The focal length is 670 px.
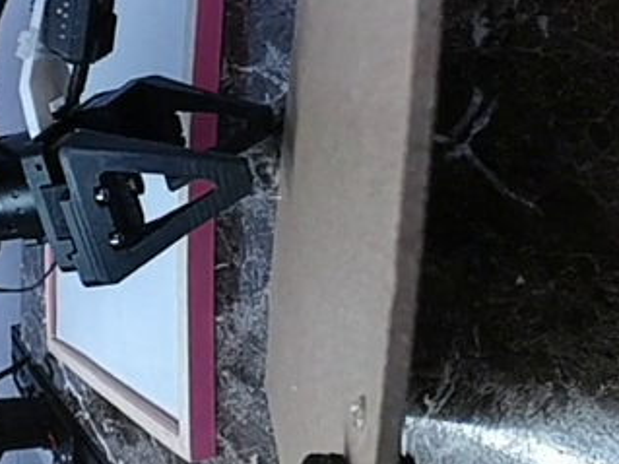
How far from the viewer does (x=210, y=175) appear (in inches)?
10.91

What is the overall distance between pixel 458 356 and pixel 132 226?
149 mm

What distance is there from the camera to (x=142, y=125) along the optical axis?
355 mm

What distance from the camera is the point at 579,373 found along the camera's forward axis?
219 millimetres

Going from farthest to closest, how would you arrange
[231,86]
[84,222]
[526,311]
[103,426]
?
[103,426] > [231,86] > [84,222] > [526,311]

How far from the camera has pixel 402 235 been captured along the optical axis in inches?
2.85

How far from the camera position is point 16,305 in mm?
907

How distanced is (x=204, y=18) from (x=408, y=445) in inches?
10.96

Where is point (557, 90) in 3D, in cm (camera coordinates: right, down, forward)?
(8.9, -4.9, 22.2)

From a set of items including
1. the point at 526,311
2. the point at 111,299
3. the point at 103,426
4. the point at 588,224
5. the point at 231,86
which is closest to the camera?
the point at 588,224

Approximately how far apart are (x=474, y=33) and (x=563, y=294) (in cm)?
10.8

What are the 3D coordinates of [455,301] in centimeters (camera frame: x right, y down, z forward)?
(5.8, 2.9, 26.4)

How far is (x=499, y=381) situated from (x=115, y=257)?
0.166 metres

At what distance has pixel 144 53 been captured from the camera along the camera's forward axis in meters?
0.502

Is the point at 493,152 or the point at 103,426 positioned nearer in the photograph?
the point at 493,152

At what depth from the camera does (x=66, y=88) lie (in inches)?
11.90

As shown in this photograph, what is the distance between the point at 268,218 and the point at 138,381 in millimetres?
218

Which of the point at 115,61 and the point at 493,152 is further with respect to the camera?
the point at 115,61

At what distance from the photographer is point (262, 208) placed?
37.1cm

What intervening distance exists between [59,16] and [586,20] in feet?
0.749

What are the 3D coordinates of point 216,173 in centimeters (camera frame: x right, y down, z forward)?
(-3.9, -2.4, 27.7)

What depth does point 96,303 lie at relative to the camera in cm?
57.9

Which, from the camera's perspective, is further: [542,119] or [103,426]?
[103,426]
